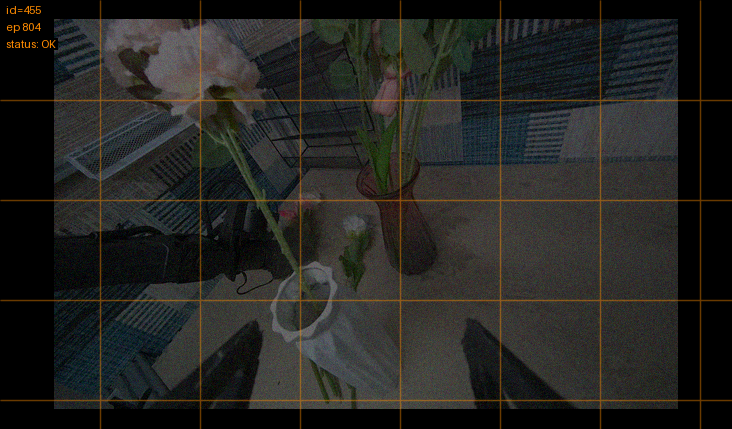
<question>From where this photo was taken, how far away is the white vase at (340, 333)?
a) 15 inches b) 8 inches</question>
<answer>b) 8 inches</answer>
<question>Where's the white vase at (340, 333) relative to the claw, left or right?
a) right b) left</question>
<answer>b) left</answer>
